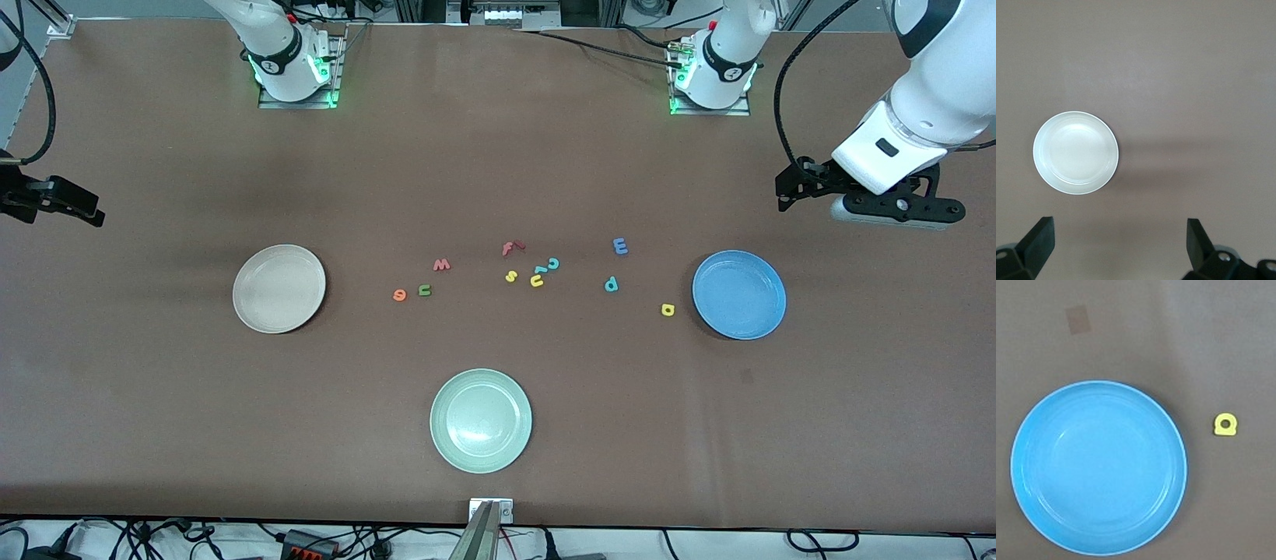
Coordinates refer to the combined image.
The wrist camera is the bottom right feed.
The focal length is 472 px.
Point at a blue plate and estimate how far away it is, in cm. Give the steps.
Location: (1100, 468)
Edges: (1011, 468), (1186, 468)
Size in pixels = 1186 − 1011 = 175 px
Physical size ≈ 19.8 cm
Distance from the camera = focal length × physical size / size in pixels = 472 × 19.8 / 175 = 53.4 cm
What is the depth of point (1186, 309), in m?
0.524
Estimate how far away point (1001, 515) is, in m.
0.560
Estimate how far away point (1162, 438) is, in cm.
53.2
